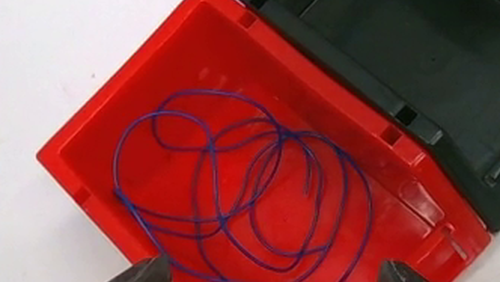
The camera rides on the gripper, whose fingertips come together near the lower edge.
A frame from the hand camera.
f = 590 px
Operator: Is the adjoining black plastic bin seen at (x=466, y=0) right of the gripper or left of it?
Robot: right
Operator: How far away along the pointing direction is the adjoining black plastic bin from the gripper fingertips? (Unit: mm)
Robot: 213 mm
